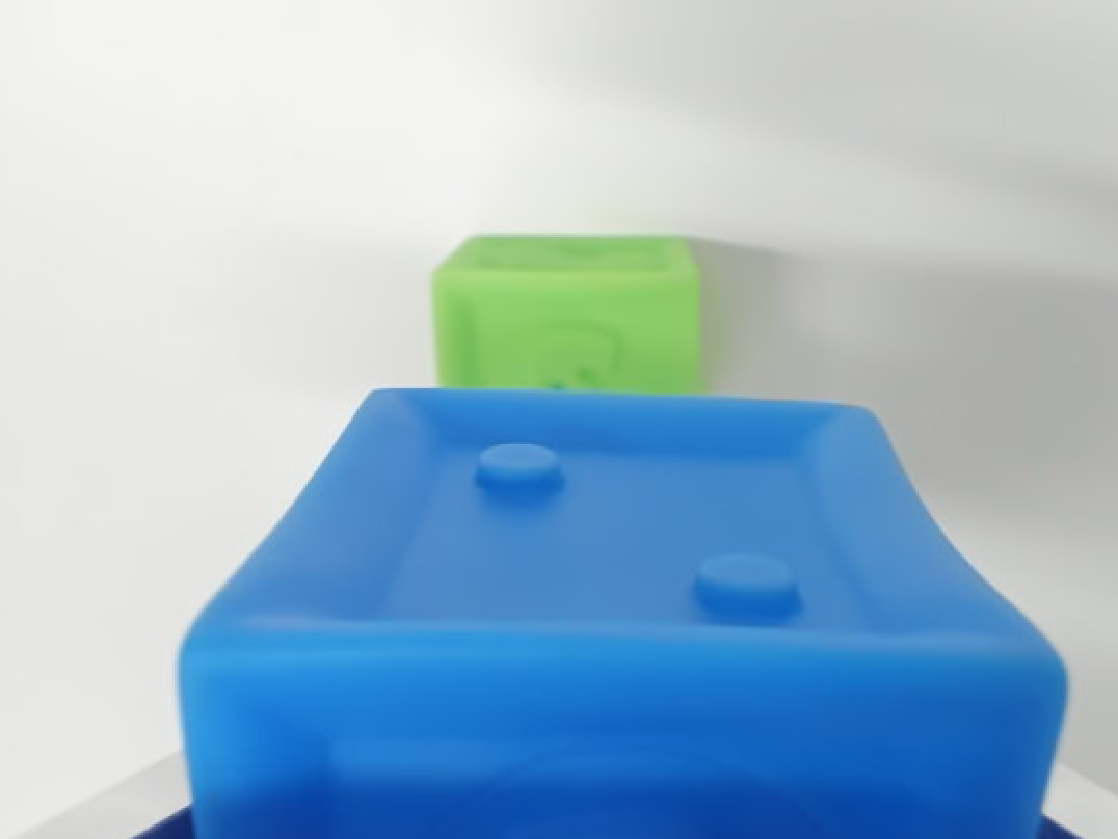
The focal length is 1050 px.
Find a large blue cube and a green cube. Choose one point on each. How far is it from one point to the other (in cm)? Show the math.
Large blue cube: at (491, 688), depth ≈ 6.8 cm
Green cube: at (533, 312), depth ≈ 21.3 cm
Gap across the image ≈ 3.8 cm
Depth gap = 21.3 − 6.8 = 14.5 cm
Distance = √(gap across the image² + depth gap²) = √(3.8² + 14.5²) = 15.0 cm
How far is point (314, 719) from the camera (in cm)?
6.9
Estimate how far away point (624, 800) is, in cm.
7.1
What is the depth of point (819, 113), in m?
0.252
